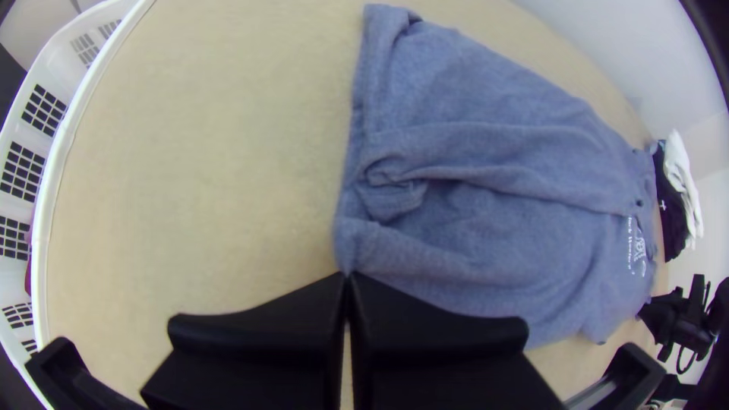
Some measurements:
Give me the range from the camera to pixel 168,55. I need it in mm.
161 mm
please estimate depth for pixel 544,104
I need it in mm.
192 mm
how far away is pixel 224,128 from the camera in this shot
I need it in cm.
15.6 cm
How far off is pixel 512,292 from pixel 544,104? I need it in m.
0.187 m
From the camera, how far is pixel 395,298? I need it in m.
0.071 m
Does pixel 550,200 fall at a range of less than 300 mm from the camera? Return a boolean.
true
